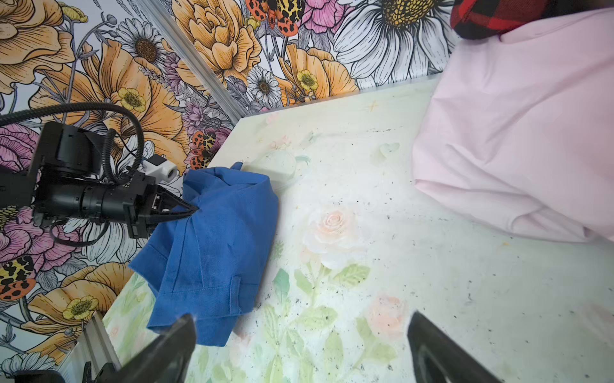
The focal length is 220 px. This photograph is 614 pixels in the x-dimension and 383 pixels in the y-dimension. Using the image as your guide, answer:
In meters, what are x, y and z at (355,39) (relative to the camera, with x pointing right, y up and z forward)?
(0.117, 0.328, 0.464)

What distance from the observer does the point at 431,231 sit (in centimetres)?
28.0

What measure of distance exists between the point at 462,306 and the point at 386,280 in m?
0.080

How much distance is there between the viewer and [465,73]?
26.0 centimetres

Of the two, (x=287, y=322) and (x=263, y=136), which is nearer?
(x=287, y=322)

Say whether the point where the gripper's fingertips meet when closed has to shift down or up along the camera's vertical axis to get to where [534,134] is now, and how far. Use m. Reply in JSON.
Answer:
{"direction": "up", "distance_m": 0.104}

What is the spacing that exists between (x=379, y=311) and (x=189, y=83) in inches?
32.30

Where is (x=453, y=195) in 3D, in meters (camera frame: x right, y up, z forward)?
(0.178, 0.006, 0.252)

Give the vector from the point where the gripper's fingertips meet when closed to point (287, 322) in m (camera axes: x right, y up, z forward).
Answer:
(-0.018, -0.114, 0.217)

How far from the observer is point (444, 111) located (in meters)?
0.252

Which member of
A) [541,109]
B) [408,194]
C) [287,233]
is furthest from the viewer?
[287,233]

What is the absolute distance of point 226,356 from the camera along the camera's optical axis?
33.2cm

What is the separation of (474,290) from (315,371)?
201mm

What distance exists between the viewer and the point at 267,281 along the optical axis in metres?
0.366

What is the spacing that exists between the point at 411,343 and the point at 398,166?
31.2cm

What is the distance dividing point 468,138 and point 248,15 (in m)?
0.562

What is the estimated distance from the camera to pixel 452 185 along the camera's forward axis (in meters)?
0.244

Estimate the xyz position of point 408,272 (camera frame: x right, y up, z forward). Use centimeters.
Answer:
(13.4, -8.3, 26.8)

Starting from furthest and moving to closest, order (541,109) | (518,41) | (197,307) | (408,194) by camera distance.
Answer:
(408,194) → (197,307) → (518,41) → (541,109)

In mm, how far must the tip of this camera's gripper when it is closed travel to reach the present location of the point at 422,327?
49

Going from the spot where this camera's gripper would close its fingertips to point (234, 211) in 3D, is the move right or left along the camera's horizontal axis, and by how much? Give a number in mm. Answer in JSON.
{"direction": "left", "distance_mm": 108}

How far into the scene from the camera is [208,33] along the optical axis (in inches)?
24.18

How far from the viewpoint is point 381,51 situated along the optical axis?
46.1cm

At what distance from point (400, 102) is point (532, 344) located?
389 mm

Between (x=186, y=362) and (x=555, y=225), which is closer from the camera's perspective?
(x=186, y=362)

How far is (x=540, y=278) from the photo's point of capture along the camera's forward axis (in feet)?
0.687
